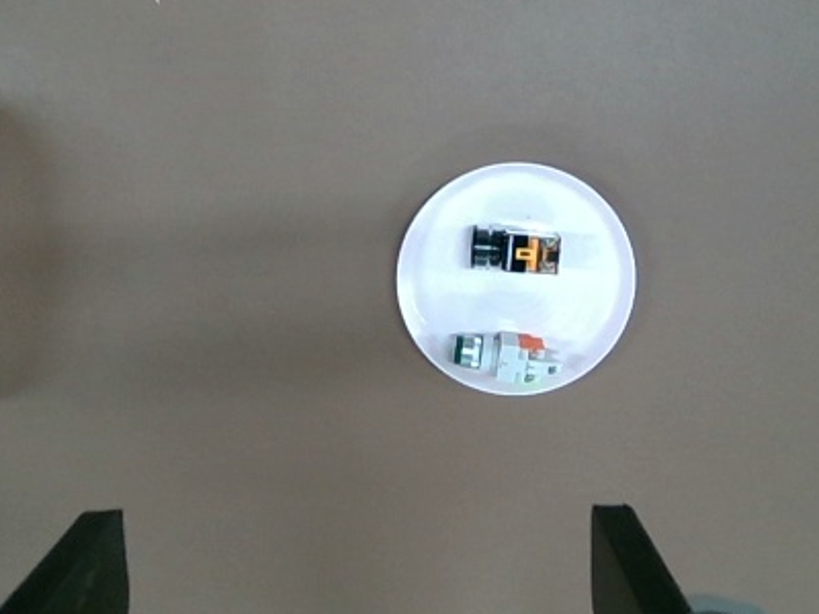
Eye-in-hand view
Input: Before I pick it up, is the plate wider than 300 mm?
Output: Nope.
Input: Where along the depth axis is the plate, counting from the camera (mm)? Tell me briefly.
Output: 630 mm or so.
